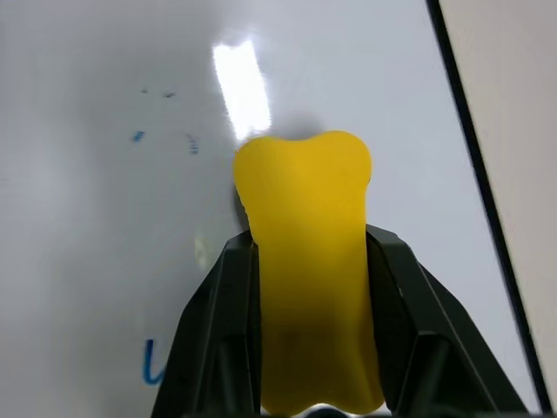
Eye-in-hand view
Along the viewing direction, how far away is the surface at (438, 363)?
2.5 inches
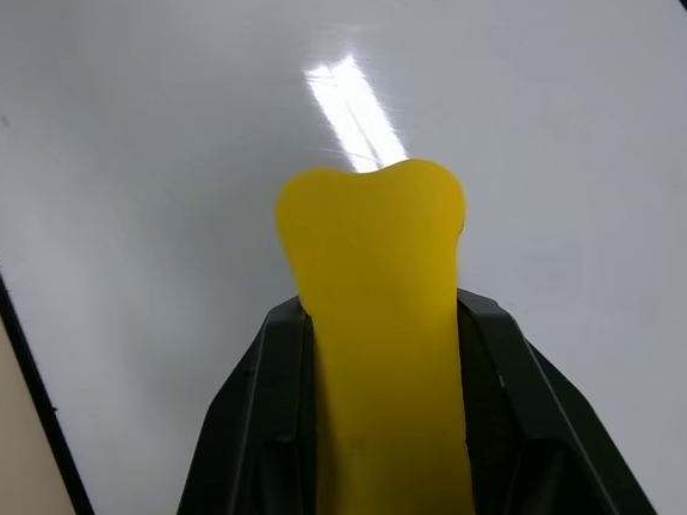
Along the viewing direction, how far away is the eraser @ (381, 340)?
3.2 inches
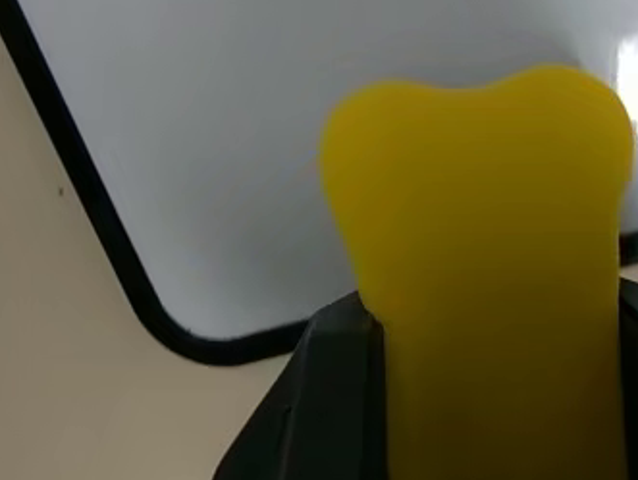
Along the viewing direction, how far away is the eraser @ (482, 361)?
3.2 inches
